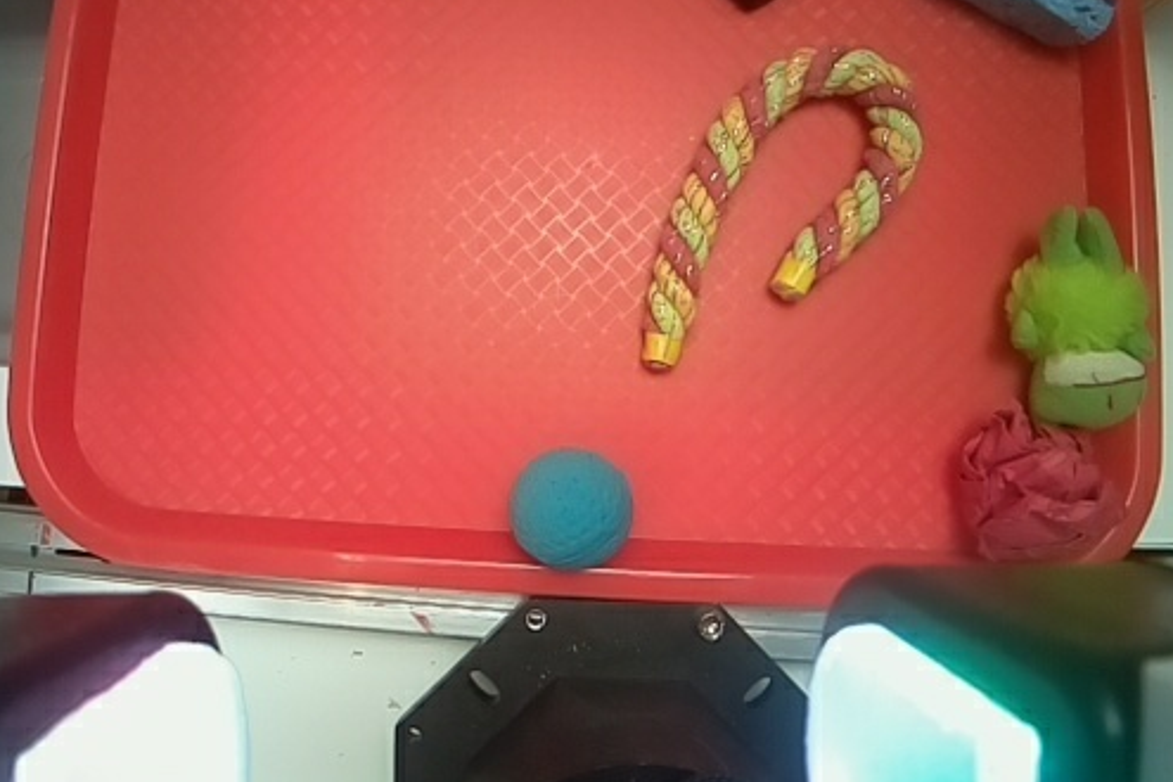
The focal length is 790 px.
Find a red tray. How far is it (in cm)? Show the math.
Location: (392, 53)
Endpoints: (37, 169), (1152, 212)
Size in pixels = √((1152 − 37)² + (212 − 169)²) = 1116 px
Real size ≈ 41.0 cm
Depth = focal length × real size ÷ size in pixels = 790 × 41.0 ÷ 1116 = 29.0 cm
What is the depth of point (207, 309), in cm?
29.1
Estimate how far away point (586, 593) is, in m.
0.266
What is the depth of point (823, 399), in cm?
27.9
